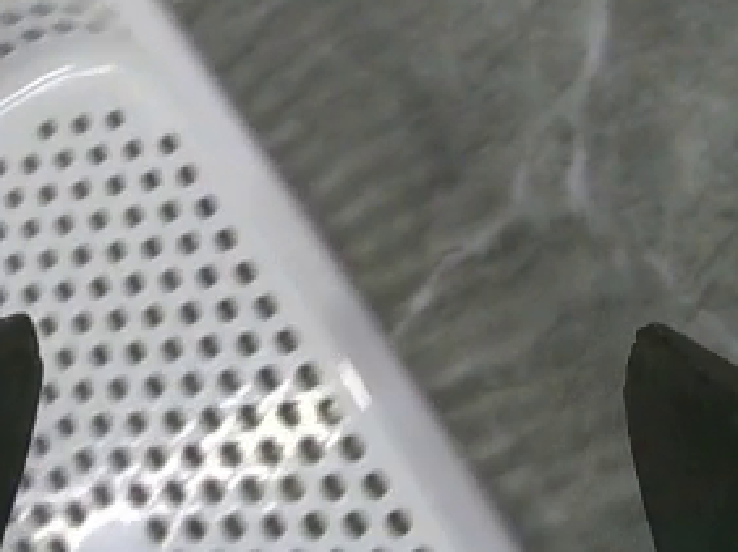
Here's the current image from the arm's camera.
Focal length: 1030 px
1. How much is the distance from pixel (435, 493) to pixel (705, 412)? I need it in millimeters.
173 mm
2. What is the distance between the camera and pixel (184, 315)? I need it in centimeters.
30.9 cm
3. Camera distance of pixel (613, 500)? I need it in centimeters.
27.5 cm
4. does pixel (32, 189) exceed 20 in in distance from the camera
No
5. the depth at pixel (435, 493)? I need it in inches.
11.1 in
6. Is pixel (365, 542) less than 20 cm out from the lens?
No
